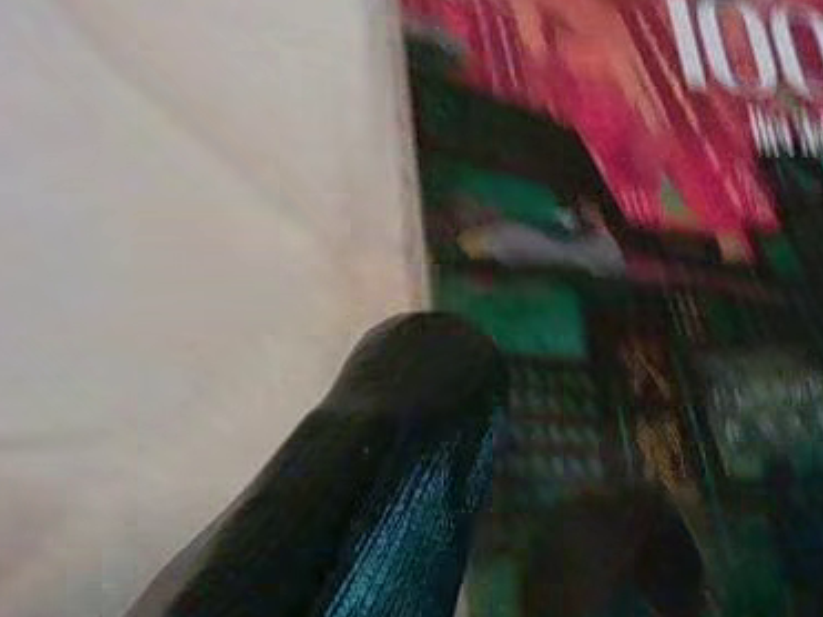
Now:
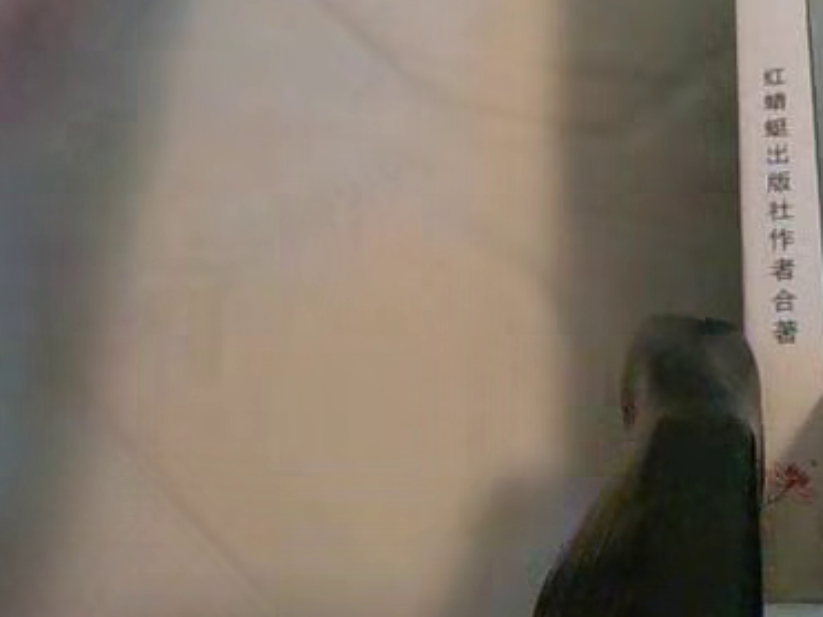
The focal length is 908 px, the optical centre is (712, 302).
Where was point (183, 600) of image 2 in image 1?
out of view
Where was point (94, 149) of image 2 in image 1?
out of view
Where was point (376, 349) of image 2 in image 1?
out of view
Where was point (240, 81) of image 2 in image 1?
out of view
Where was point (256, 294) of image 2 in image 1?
out of view
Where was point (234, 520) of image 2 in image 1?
out of view
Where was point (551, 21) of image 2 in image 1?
out of view
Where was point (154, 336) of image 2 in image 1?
out of view
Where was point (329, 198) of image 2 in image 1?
out of view
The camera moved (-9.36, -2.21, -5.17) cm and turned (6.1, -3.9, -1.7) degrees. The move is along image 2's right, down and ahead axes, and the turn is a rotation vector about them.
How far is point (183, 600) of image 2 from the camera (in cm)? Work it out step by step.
Match in image 1: out of view, so can't triangulate
Depth ≈ 13.0 cm
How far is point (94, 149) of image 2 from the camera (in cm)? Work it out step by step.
Match in image 1: out of view, so can't triangulate
Depth ≈ 15.6 cm
